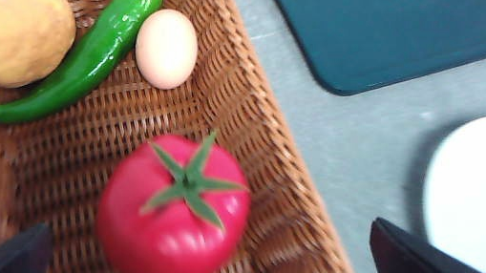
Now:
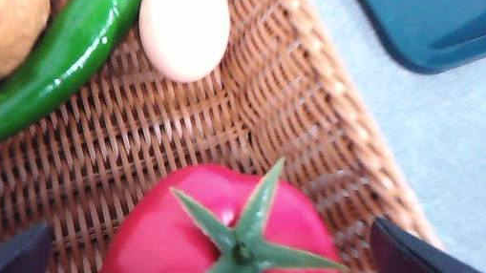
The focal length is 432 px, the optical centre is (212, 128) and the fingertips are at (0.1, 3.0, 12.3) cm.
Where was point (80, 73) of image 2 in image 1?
[93, 79]
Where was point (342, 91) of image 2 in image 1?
[264, 96]
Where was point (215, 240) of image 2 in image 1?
[172, 172]
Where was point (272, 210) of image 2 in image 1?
[209, 161]
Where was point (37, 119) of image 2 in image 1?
[62, 109]
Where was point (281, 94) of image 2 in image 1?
[229, 100]
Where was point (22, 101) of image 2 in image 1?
[54, 94]
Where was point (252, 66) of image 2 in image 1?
[212, 80]
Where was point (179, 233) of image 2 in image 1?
[152, 169]
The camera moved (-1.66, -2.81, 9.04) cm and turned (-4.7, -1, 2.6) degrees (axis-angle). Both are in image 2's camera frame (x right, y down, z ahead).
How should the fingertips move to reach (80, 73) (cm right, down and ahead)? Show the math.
Match in image 1: (93, 79)
Lens distortion: small
Without the rotation = (93, 79) rotated by (4.7, 1, -2.6) degrees = (97, 48)
Shift in y = 48 - 73 = -25 px
Pixels from centre = 48 - 128 = -80 px
Depth = (focal length * move down - pixels from centre * move ahead) / shift = (432 * (-2.81) - (-80) * 9.04) / (-25) = (-1213.92 - (-723.2)) / (-25) = -490.72 / (-25) = 19.6 cm
Right of the camera = (x - centre x) * depth / focal length = (80 - 212) * 19.6 / 432 = -6.0 cm
Down from the camera = (y - centre y) * depth / focal length = (73 - 128) * 19.6 / 432 = -2.5 cm
From the fingertips = (right, down, depth) - fingertips = (-6.0, -2.5, 19.6) - (0.1, 3.0, 12.3) = (-6.1, -5.5, 7.3) cm
Is that point where the fingertips would close? no
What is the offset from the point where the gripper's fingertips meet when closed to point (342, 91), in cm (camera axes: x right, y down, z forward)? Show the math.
Match in image 1: (264, 96)
Lens distortion: small
Without the rotation = (264, 96) rotated by (4.7, 1, -2.6) degrees = (270, 57)
Shift in x = 270 - 342 = -72 px
Pixels from centre = 270 - 212 = 58 px
Depth = (focal length * move right - pixels from centre * move ahead) / shift = (432 * (-1.66) - 58 * 9.04) / (-72) = (-717.12 - 524.32) / (-72) = -1241.44 / (-72) = 17.2 cm
Right of the camera = (x - centre x) * depth / focal length = (342 - 212) * 17.2 / 432 = 5.2 cm
Down from the camera = (y - centre y) * depth / focal length = (91 - 128) * 17.2 / 432 = -1.5 cm
From the fingertips = (right, down, depth) - fingertips = (5.2, -1.5, 17.2) - (0.1, 3.0, 12.3) = (5.1, -4.5, 4.9) cm
Is that point where the fingertips would close? no
